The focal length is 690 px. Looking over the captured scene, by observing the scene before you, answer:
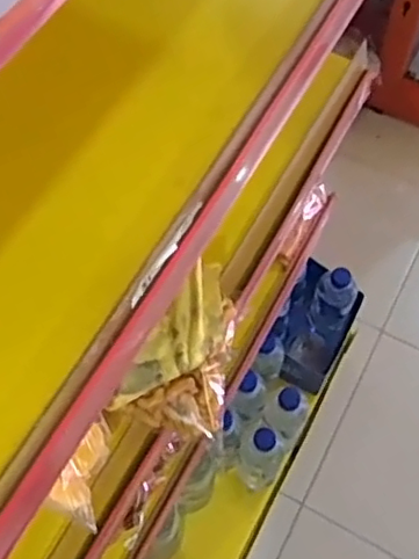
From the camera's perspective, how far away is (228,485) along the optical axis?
118.1 cm

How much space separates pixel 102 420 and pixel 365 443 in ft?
3.277

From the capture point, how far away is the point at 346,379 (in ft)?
4.745

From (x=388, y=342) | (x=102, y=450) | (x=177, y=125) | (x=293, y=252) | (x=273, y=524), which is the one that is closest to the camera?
(x=177, y=125)

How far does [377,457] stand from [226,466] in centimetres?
41.9

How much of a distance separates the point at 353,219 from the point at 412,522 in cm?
76.6

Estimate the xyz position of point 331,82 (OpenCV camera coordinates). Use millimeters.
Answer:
(129, -208, 717)

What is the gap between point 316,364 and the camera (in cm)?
127.0

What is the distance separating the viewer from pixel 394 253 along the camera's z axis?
1.806 meters

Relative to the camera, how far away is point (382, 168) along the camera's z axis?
5.910 feet

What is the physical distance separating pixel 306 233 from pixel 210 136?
22.51 inches

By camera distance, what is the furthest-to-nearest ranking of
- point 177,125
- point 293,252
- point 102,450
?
point 293,252
point 102,450
point 177,125

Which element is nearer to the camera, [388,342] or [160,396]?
[160,396]

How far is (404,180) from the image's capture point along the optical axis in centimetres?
178.1

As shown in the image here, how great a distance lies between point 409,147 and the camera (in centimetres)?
177.4

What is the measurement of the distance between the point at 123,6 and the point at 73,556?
16.62 inches

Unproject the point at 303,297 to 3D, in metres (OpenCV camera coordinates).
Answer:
(0.168, 0.031, 1.236)

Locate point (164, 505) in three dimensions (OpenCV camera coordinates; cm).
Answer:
(-5.2, 25.9, 81.1)

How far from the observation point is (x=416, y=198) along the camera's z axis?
1781 millimetres

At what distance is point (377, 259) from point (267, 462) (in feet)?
2.609

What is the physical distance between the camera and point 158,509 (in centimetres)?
80.2

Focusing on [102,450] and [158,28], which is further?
[102,450]

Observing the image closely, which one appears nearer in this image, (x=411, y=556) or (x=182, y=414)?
(x=182, y=414)
